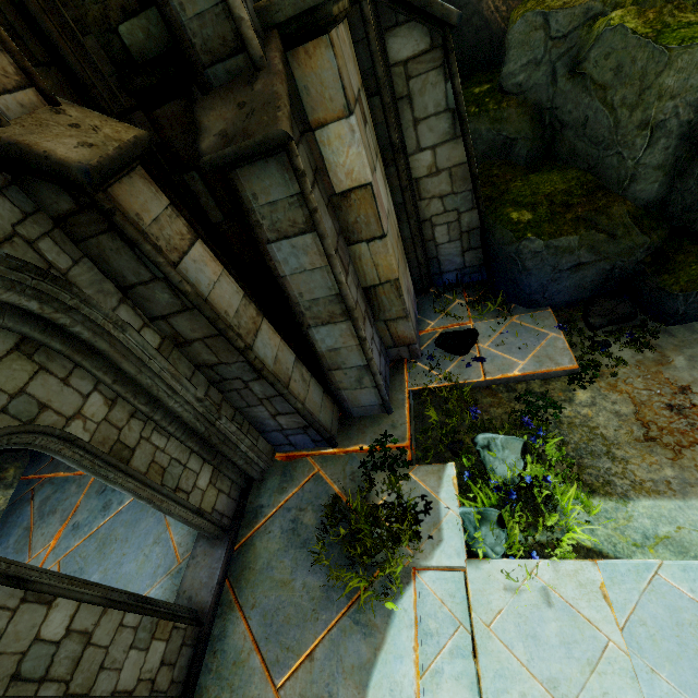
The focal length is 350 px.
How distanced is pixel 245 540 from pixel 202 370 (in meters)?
2.23

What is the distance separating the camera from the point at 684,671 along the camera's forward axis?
260 centimetres

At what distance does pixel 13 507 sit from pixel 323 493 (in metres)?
5.90

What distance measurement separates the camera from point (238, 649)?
3.59 metres

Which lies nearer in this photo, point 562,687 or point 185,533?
point 562,687

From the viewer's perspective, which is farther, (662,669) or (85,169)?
(662,669)

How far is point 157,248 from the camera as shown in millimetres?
2840

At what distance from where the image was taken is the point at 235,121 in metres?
2.79

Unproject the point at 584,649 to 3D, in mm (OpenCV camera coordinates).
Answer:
(1890, 2416, 2807)

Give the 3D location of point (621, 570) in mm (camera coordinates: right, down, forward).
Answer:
(2400, 1957, 3078)

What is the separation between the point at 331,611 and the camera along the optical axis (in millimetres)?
3549

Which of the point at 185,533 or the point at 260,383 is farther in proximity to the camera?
the point at 185,533

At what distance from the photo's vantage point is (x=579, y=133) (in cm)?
503

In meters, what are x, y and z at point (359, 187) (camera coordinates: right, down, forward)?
(0.11, -1.70, 3.67)

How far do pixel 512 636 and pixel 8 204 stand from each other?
5.12 m

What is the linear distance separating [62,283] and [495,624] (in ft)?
14.9

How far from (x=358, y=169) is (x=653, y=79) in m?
3.62

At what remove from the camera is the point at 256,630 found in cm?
364

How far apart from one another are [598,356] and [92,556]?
24.8 ft

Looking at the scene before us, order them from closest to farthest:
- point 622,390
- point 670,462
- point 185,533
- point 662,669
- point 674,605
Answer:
point 662,669
point 674,605
point 670,462
point 622,390
point 185,533

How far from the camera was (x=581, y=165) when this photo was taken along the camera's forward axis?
5.15 meters

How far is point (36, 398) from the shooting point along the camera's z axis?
2621mm

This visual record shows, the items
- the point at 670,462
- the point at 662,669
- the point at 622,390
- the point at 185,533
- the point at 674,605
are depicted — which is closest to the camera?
the point at 662,669
